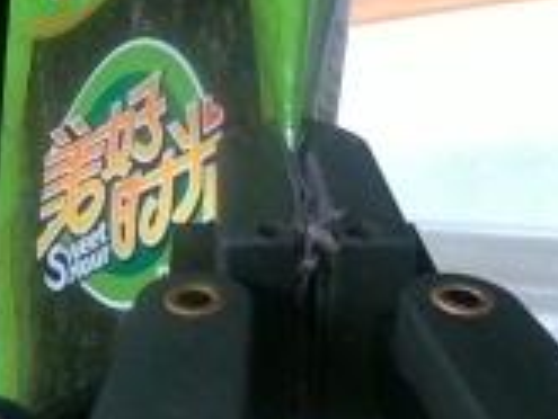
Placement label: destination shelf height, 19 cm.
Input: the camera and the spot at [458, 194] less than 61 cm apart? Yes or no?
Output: Yes.
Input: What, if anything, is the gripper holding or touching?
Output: The gripper appears to be holding the edge of a green packet between its fingertips.
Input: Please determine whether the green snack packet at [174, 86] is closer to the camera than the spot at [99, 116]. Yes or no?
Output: Yes.
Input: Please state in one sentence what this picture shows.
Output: The picture shows a black two-fingered gripper at the edge of a green packet printed with Chinese characters and a round logo.
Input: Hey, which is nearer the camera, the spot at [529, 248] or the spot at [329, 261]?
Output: spot at [329, 261]
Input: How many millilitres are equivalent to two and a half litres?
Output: 2,500 millilitres.
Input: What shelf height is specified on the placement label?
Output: The specified shelf height is 19 cm.
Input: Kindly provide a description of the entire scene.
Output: A black gripper with brass-coloured rings at its joints occupies the lower part of the view, with its two fingers close together. On the left is a green and dark packet with a round logo bearing orange and yellow Chinese characters. On the right is a bright, pale area with an orange-brown strip along the top.
